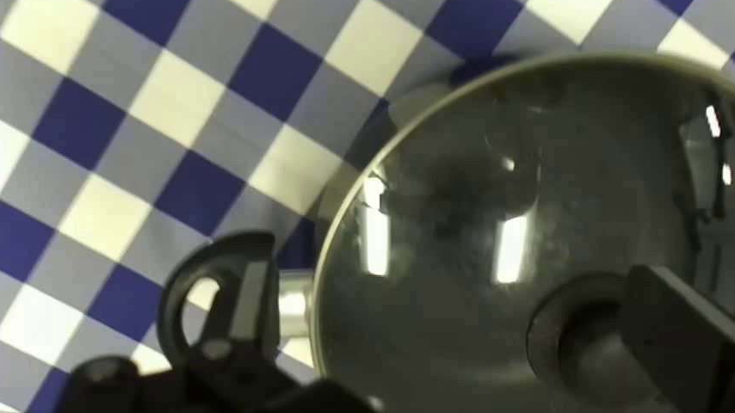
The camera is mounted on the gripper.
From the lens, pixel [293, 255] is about three hundred ninety-five millimetres away.
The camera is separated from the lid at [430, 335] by four hundred nine millimetres.
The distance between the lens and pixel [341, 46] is three hundred sixty-four millimetres.
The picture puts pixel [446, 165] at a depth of three hundred seventy-nine millimetres.
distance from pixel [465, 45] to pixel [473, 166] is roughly seventy millimetres
